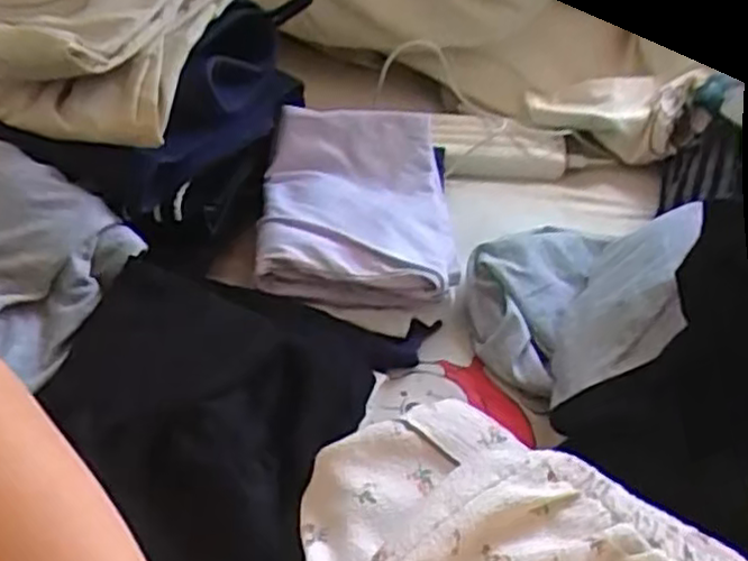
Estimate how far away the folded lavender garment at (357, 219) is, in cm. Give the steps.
Edge pixels: (257, 225), (451, 225)
Real size ≈ 15.0 cm
Size in pixels = 451 − 257 = 194 px
Focal length ≈ 790 px
Depth = focal length × real size / size in pixels = 790 × 15.0 / 194 = 61.1 cm
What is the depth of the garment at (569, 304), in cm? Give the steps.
Edge pixels: (465, 304), (680, 304)
Real size ≈ 15.4 cm
Size in pixels = 680 − 465 = 215 px
Depth = focal length × real size / size in pixels = 790 × 15.4 / 215 = 56.6 cm
